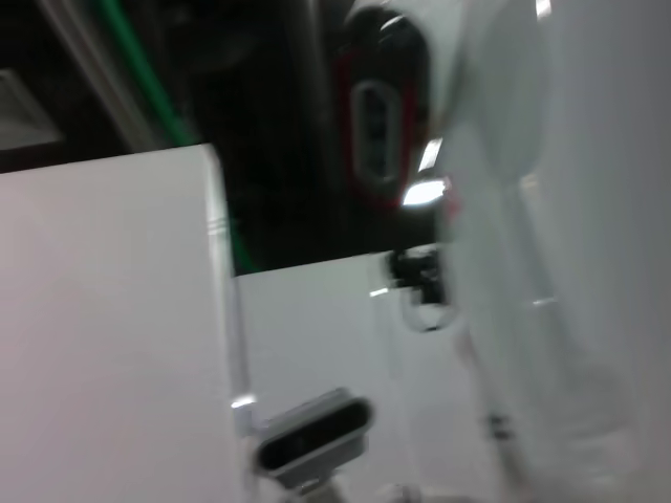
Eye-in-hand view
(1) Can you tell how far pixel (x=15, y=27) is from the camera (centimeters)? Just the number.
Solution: 241.0
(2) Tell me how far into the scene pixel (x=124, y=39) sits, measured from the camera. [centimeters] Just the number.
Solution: 271.2
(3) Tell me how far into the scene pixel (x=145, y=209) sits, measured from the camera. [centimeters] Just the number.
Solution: 105.6
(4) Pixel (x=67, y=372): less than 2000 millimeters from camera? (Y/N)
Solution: Y
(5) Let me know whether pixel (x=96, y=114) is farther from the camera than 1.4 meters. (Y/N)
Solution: Y
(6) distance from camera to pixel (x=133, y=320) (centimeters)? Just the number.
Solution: 95.5
